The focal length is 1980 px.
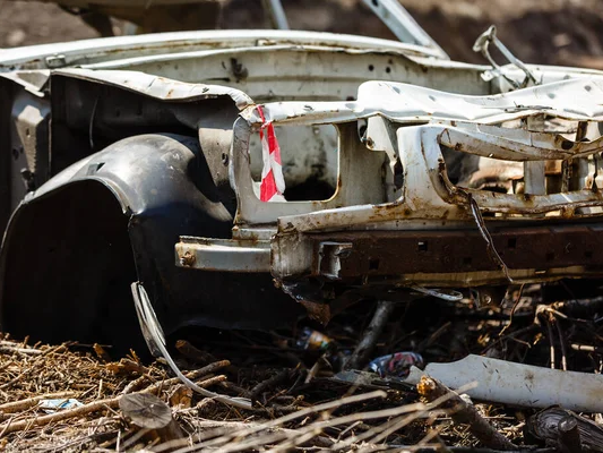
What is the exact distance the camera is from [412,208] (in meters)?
6.13

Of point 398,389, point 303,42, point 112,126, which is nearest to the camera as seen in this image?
point 398,389

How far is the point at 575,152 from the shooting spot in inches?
255

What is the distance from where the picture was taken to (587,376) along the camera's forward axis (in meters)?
6.73

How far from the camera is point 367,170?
6657 mm

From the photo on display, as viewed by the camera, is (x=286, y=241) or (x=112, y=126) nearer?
(x=286, y=241)

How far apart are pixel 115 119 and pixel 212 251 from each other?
69.1 inches

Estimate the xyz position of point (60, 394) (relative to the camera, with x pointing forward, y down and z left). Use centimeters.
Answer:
(692, 59, 84)

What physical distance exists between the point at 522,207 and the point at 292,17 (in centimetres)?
2114

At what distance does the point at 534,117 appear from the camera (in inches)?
265

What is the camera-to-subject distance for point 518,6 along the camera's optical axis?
1141 inches

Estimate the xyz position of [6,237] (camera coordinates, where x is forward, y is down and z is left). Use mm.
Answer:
(7920, 43, 1181)

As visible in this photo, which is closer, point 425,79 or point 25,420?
point 25,420

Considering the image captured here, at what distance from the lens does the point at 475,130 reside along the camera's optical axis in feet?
20.6

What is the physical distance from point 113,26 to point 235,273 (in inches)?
162

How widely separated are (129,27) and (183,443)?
581cm

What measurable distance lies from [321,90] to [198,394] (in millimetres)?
2273

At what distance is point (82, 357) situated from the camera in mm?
7793

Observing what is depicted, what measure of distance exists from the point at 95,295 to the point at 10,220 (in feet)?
2.89

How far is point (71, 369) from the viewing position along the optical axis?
7476 millimetres

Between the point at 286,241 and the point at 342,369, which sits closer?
the point at 286,241

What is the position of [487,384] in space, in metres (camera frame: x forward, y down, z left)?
(6.61, 0.53, -0.62)

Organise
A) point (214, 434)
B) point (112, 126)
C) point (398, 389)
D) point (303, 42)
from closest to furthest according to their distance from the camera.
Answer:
point (214, 434), point (398, 389), point (112, 126), point (303, 42)
